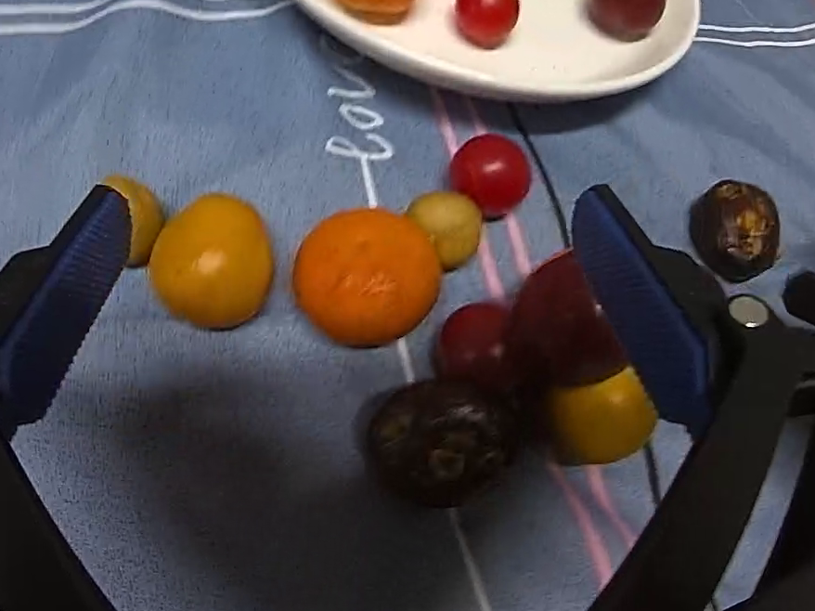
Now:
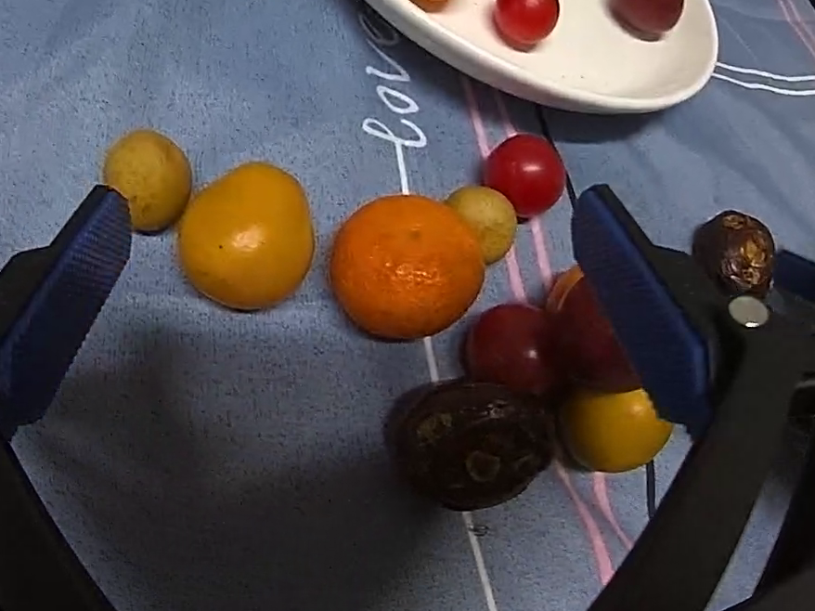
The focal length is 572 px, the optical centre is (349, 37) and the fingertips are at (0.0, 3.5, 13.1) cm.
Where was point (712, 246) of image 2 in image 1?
[708, 220]
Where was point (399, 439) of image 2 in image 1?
[368, 441]
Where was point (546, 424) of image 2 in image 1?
[506, 420]
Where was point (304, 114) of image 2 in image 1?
[269, 142]
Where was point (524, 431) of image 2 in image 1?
[485, 428]
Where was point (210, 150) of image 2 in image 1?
[184, 186]
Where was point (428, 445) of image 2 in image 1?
[392, 445]
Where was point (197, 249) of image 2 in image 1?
[164, 277]
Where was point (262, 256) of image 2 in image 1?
[220, 278]
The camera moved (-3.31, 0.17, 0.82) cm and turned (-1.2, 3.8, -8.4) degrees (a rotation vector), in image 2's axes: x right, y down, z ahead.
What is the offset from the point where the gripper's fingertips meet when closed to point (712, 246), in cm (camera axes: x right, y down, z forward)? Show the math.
In image 1: (708, 220)
Lens distortion: too large to triangulate
Depth by eye ≈ 19.7 cm
Right of the camera ≈ 15.5 cm
Down from the camera ≈ 9.0 cm
From the fingertips = (right, down, depth) - fingertips = (15.5, 9.0, 19.7) - (0.0, 3.5, 13.1) = (15.5, 5.5, 6.6) cm
Is that point where the fingertips would close? no
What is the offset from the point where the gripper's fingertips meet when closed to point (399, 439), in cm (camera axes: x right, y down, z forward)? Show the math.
In image 1: (368, 441)
Lens distortion: too large to triangulate
Depth by eye ≈ 12.5 cm
Right of the camera ≈ 1.3 cm
Down from the camera ≈ 10.8 cm
From the fingertips = (right, down, depth) - fingertips = (1.3, 10.8, 12.5) - (0.0, 3.5, 13.1) = (1.3, 7.3, -0.6) cm
Is that point where the fingertips would close? no
